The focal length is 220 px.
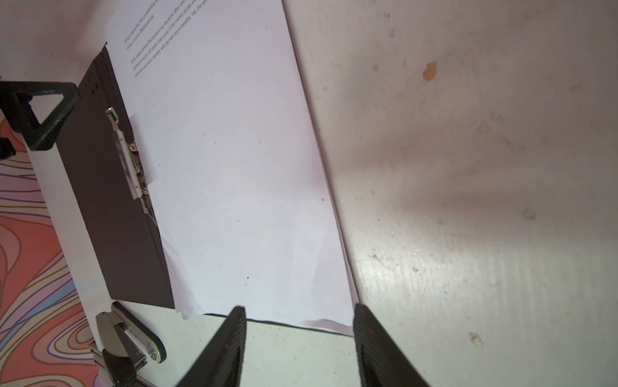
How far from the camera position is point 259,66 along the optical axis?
0.153 m

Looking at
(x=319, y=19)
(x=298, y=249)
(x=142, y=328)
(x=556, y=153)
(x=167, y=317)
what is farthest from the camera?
(x=142, y=328)

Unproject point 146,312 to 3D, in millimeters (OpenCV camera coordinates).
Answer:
(-259, 177, 343)

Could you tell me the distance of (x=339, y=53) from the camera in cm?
12.9

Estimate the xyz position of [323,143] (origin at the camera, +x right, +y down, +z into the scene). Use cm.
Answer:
(0.9, -3.0, 14.6)

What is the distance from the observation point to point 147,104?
223 millimetres

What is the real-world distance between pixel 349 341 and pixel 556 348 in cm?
11.0

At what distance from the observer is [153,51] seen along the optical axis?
0.664 feet

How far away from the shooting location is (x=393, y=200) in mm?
134

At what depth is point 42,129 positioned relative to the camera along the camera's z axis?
0.221 metres

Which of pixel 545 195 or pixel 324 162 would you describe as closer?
pixel 545 195

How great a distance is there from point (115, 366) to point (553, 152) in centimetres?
49.5

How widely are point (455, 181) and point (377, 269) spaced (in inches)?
2.66

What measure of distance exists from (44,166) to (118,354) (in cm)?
41.8

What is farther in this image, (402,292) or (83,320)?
(83,320)

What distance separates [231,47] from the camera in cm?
16.1

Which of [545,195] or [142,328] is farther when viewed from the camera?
[142,328]

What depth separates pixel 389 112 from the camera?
0.125m

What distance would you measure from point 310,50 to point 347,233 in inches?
4.38

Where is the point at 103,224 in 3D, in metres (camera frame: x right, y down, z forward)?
(-0.336, 0.047, 0.347)

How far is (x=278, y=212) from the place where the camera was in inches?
6.75

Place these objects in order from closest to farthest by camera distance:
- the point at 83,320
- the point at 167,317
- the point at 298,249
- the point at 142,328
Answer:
the point at 298,249
the point at 167,317
the point at 142,328
the point at 83,320

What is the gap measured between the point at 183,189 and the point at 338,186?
16.5 centimetres
